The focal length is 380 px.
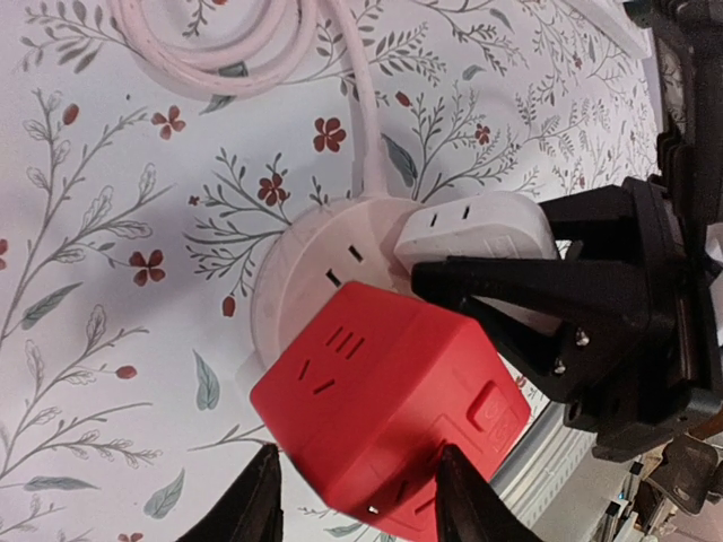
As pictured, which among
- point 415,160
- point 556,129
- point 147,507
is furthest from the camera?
point 556,129

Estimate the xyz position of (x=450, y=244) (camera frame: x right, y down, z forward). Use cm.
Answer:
(3.0, -0.7, 12.5)

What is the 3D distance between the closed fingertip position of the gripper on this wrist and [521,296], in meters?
0.068

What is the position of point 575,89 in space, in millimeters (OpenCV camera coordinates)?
(192, -155, 279)

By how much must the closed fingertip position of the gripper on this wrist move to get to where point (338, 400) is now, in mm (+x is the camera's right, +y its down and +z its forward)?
(-6, -17, 4)

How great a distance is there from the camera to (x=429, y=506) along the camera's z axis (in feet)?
0.306

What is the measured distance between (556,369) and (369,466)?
0.079 metres

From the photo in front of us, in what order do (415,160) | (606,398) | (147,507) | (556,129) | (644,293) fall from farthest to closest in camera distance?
(556,129), (415,160), (147,507), (606,398), (644,293)

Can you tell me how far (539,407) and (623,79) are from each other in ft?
1.267

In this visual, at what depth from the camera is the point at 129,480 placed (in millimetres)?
127

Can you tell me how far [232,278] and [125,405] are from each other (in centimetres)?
6.9

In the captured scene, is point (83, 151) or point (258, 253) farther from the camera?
point (258, 253)

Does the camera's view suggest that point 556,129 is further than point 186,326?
Yes

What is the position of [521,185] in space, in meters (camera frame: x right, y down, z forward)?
(0.110, -0.054, 0.240)

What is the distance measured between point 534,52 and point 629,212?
200 mm

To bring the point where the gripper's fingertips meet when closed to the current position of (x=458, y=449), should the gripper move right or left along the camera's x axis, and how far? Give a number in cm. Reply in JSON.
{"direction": "right", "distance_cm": 2.4}

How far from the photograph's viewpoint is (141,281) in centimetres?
12.7

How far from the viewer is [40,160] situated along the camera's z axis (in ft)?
0.331

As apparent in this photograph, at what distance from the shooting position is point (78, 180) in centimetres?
11.0

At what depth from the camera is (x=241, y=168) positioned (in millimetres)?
143

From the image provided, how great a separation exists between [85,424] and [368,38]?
21.3 cm

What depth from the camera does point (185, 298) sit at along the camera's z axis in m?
0.137

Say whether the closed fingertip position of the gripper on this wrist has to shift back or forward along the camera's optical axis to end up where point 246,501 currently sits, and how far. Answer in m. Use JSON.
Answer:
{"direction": "back", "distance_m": 0.027}

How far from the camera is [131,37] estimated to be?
0.111m

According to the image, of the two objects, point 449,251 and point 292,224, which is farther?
point 292,224

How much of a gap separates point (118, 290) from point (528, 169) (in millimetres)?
250

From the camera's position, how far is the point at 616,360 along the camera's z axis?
0.098 meters
